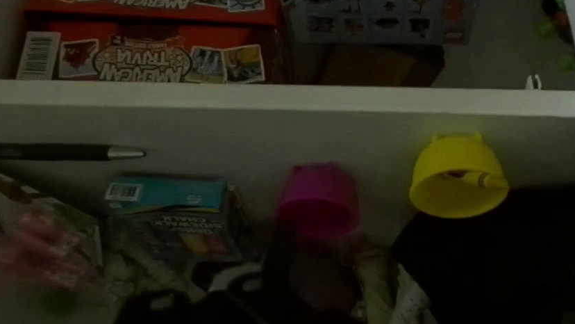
1. Which half of a mirrored copy of this photo contains the yellow bowl at [455, 156], left or right?
a) left
b) right
a
2. Which way should the gripper drift, left or right, to steer clear of the yellow bowl at [455, 156]?
a) left
b) right
a
